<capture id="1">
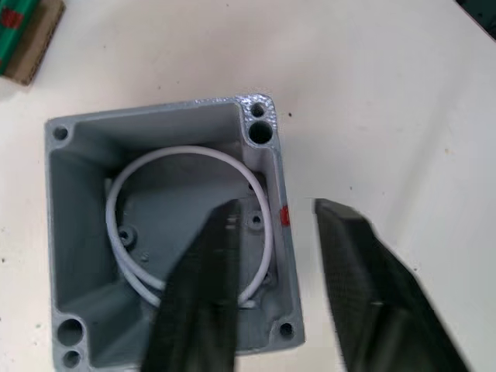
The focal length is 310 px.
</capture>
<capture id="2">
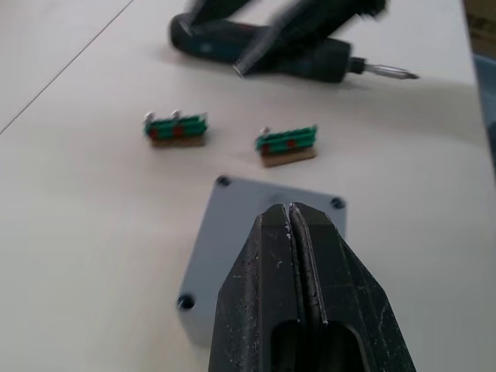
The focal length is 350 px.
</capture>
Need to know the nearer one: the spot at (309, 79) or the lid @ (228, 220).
the lid @ (228, 220)
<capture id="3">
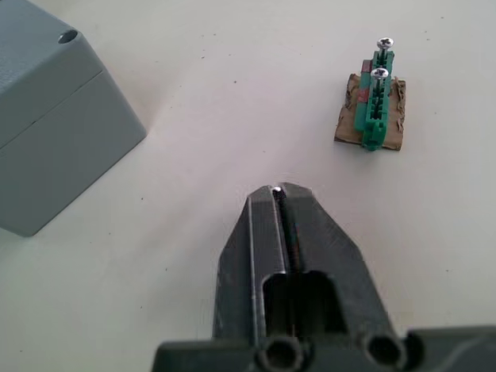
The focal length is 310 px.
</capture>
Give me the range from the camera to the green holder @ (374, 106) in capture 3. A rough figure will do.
5 inches
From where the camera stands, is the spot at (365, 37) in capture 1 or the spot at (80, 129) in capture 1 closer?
the spot at (80, 129) in capture 1
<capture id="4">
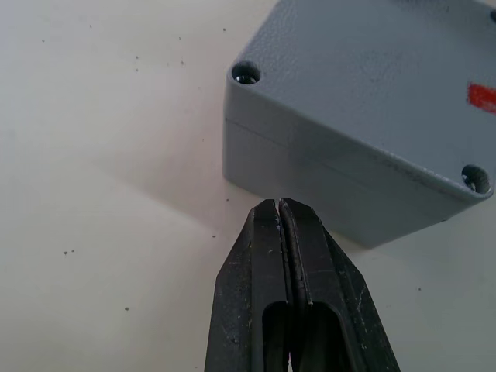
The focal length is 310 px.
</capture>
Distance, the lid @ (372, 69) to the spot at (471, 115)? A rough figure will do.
1 inch
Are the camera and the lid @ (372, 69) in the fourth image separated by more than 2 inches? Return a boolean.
true
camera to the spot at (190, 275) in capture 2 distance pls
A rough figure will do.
6 inches
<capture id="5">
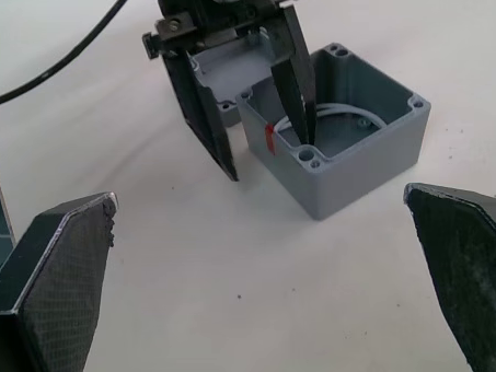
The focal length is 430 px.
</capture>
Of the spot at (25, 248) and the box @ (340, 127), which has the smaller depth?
the spot at (25, 248)
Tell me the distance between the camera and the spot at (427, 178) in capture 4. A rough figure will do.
3 inches
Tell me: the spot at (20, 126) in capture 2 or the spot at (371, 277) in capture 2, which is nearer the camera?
the spot at (371, 277) in capture 2
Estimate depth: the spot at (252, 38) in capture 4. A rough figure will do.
3 inches
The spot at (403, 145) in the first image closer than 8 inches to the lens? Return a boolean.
true
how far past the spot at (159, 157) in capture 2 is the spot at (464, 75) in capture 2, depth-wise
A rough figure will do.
3 inches
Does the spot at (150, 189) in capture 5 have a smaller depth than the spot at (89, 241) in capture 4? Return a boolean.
false
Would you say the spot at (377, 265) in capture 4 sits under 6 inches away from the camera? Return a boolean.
true
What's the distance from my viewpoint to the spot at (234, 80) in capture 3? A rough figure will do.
6 inches
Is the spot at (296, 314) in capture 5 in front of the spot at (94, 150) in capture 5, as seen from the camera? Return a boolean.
true
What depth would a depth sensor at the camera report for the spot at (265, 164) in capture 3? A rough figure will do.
5 inches
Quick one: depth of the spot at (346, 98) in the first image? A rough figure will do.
5 inches
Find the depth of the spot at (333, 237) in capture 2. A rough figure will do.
3 inches
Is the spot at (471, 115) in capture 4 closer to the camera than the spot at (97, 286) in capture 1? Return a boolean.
true
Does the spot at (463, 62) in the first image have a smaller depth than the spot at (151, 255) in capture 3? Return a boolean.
false
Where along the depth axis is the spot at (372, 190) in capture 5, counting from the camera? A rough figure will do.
9 inches
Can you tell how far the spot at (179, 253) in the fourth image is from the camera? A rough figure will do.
4 inches
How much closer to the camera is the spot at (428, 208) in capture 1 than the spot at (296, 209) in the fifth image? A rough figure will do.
4 inches
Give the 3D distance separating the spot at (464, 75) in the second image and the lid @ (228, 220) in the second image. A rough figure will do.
13 inches
